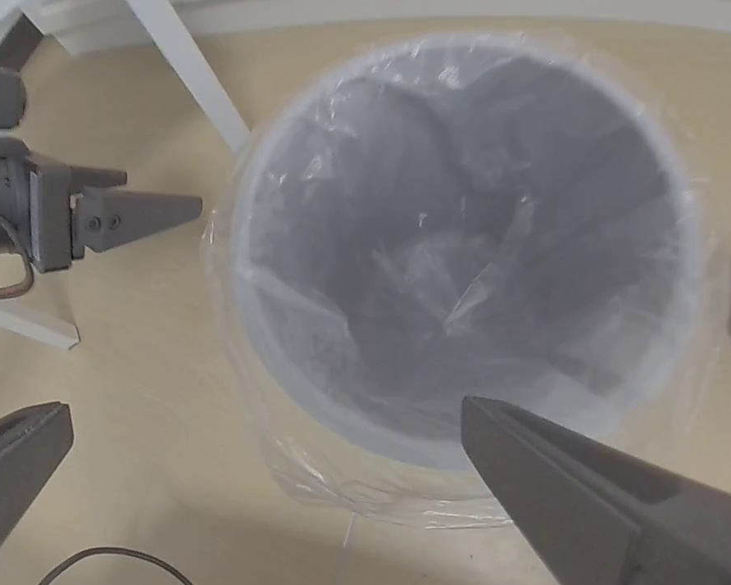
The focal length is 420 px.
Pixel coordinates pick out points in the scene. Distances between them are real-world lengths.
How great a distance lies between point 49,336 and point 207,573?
0.327m

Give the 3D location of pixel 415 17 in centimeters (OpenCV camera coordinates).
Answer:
(9.4, -39.7, 55.6)

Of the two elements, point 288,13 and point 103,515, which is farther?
point 288,13

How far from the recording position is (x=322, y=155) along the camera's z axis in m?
0.257

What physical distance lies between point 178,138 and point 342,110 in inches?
16.77

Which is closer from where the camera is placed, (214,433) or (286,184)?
(286,184)

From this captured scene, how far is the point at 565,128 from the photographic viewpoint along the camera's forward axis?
0.230 m

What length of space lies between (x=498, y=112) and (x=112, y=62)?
79.1 cm

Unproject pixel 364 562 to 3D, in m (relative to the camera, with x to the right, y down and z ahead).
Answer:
(0.009, 0.245, 0.372)

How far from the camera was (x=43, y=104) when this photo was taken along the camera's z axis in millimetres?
666

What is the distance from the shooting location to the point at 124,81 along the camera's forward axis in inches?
24.85

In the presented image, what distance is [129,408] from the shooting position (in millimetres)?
445

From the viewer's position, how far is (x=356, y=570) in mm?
370

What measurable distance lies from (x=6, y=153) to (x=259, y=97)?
471mm

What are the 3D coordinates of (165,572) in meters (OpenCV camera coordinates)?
(-0.187, 0.304, 0.384)

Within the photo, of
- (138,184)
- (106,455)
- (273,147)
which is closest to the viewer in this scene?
(273,147)

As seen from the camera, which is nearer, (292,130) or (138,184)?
(292,130)

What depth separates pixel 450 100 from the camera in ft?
0.815

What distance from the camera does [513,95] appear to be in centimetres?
23.4

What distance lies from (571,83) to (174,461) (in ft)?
1.565

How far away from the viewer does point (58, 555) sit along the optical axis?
0.395 m

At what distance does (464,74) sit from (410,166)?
7.7 centimetres

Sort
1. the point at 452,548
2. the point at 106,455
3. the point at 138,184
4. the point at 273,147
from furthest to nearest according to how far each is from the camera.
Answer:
the point at 138,184 > the point at 106,455 > the point at 452,548 > the point at 273,147
